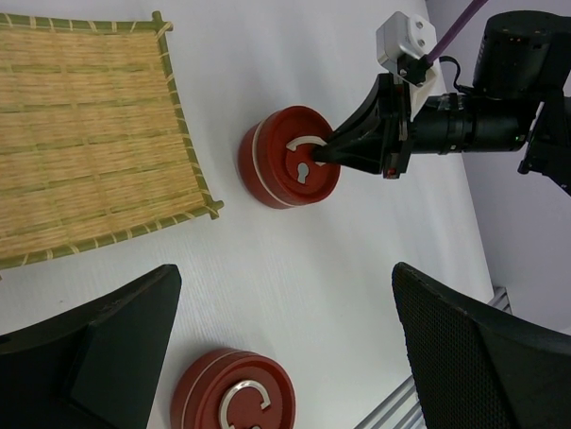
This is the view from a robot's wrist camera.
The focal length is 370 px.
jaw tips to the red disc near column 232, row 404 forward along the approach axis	1.1 centimetres
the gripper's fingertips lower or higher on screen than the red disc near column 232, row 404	higher
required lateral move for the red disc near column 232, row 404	left
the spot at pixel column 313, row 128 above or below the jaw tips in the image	above
